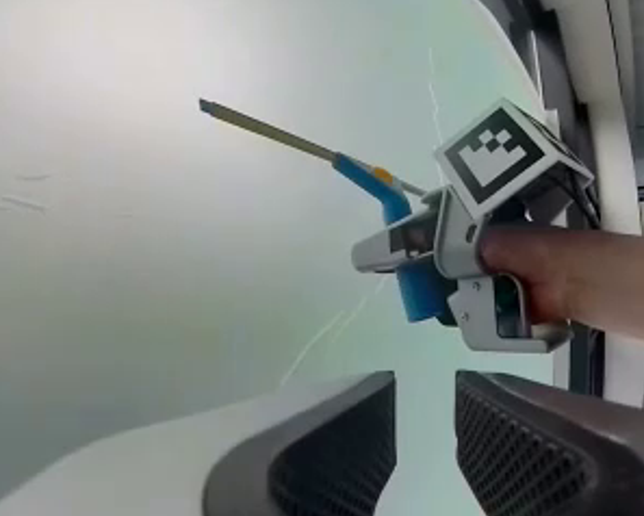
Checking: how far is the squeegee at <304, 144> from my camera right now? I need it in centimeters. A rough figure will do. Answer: Around 30 centimetres.
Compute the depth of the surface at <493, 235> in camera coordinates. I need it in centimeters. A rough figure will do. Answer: Around 20 centimetres.
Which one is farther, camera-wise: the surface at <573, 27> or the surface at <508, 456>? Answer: The surface at <573, 27>.
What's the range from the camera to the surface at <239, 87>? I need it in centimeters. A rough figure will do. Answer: Around 26 centimetres.
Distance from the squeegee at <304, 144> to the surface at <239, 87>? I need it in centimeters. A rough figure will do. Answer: Around 8 centimetres.
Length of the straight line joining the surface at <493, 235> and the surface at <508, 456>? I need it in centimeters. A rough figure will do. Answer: Around 16 centimetres.
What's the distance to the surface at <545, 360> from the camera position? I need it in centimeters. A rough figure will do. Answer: Around 86 centimetres.
